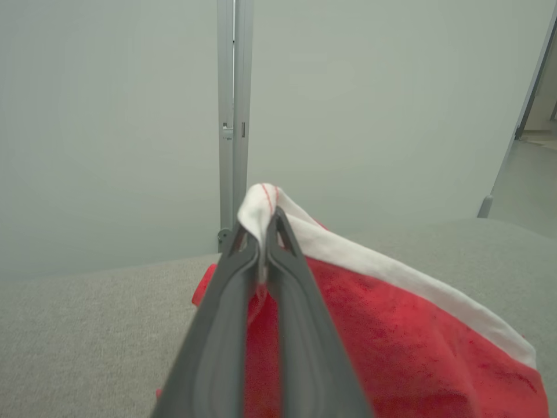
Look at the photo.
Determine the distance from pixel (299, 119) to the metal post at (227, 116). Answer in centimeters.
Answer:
They're about 17.8 centimeters apart.
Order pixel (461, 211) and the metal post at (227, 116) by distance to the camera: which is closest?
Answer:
It's the metal post at (227, 116).
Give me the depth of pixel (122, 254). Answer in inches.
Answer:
24.7 inches or so.
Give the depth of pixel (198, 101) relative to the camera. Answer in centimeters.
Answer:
Estimated at 56.4 centimeters.
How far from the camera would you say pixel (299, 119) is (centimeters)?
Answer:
Roughly 67.9 centimeters from the viewpoint.
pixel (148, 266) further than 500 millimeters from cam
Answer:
No.
